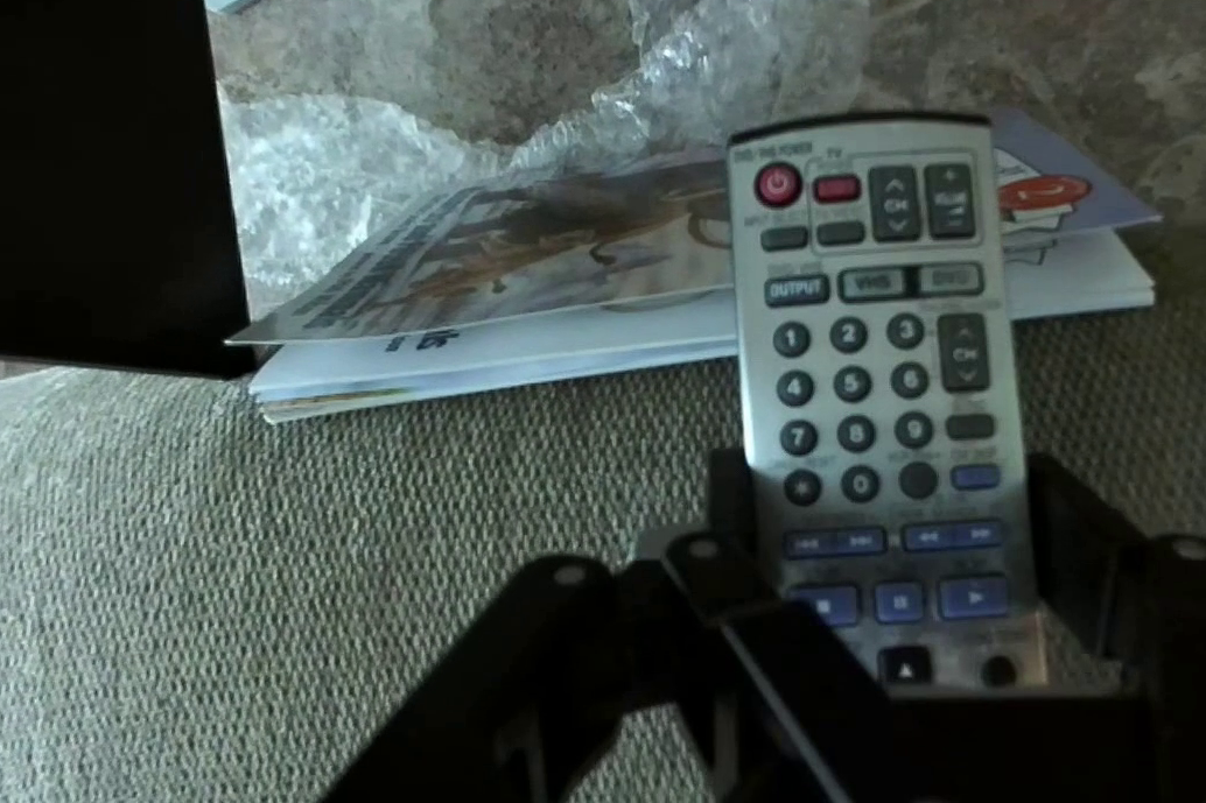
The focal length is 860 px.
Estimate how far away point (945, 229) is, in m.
0.15
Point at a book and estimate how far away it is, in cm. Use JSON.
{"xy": [535, 280], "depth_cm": 24.1}
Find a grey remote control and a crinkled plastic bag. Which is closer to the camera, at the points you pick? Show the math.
Grey remote control: at (873, 321), depth ≈ 15.4 cm
Crinkled plastic bag: at (749, 29), depth ≈ 32.4 cm
Depths: 15.4 < 32.4
Closer: grey remote control
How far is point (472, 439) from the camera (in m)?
0.22
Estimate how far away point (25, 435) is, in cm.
26.8
